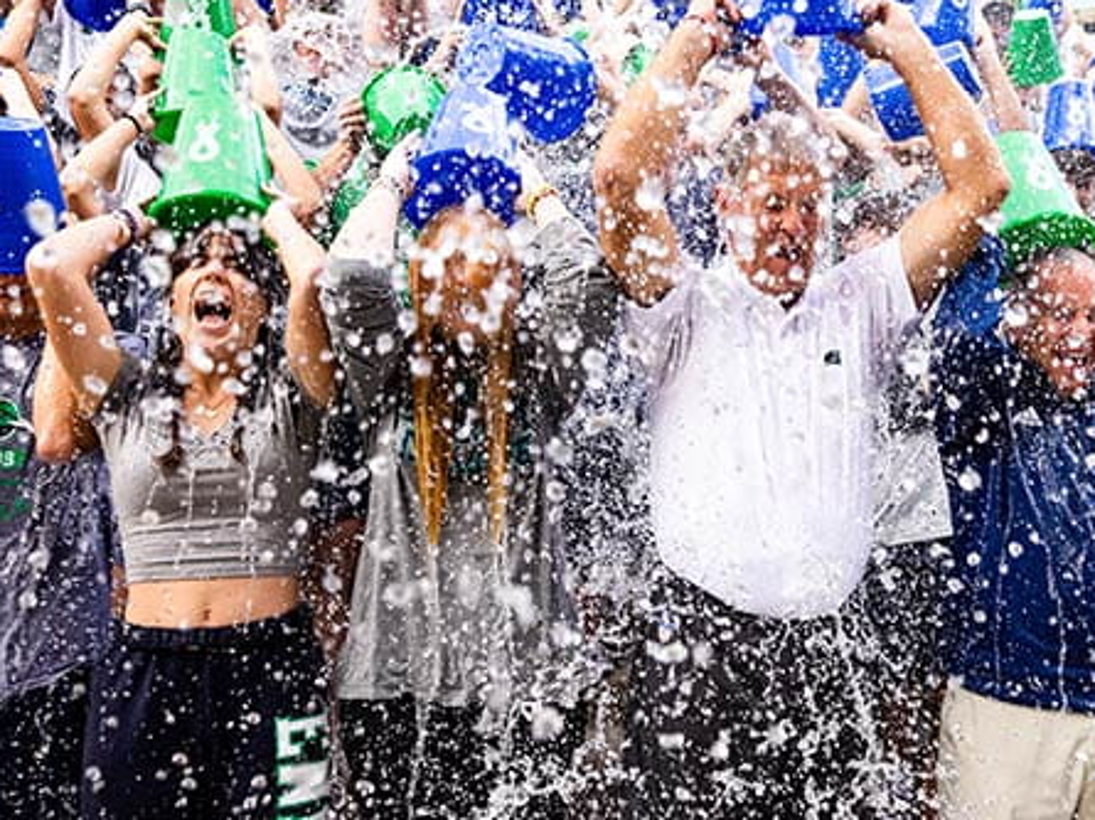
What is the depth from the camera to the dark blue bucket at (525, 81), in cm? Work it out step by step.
Edges: (471, 26), (585, 120)
Actual span across the view ≈ 30.9 cm
Span in pixels = √((585 − 471)² + (120 − 26)²) = 148 px
Focal length ≈ 1500 px
Distance from the camera = focal length × actual span ÷ span in pixels = 1500 × 30.9 ÷ 148 = 313.2 cm
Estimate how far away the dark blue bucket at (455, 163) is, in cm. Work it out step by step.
Edges: (494, 94), (414, 227)
Actual span across the view ≈ 28.5 cm
Span in pixels = √((494 − 414)² + (227 − 94)²) = 155 px
Distance from the camera = focal length × actual span ÷ span in pixels = 1500 × 28.5 ÷ 155 = 275.8 cm
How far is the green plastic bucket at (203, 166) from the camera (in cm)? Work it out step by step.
Edges: (189, 108), (189, 230)
Actual span across the view ≈ 23.8 cm
Span in pixels = 230 − 108 = 122 px
Distance from the camera = focal length × actual span ÷ span in pixels = 1500 × 23.8 ÷ 122 = 292.6 cm
